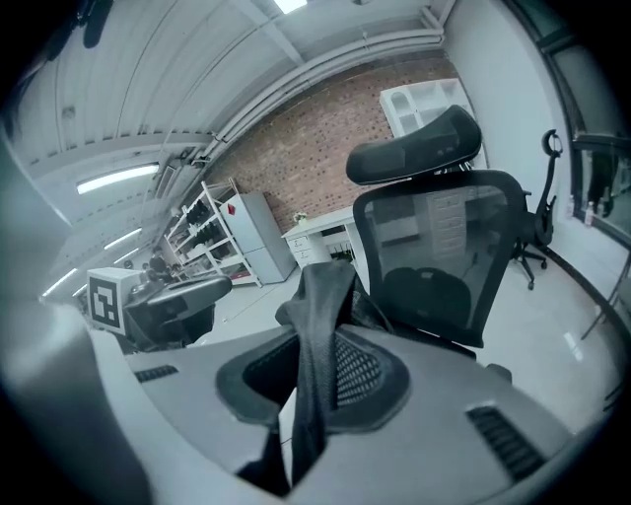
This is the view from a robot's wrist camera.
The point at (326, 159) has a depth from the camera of 1.76 m.
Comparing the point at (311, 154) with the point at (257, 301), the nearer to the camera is the point at (311, 154).
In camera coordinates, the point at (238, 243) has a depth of 2.15 m.
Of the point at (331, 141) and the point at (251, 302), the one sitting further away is the point at (251, 302).
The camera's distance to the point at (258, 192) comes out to 2.14 m.
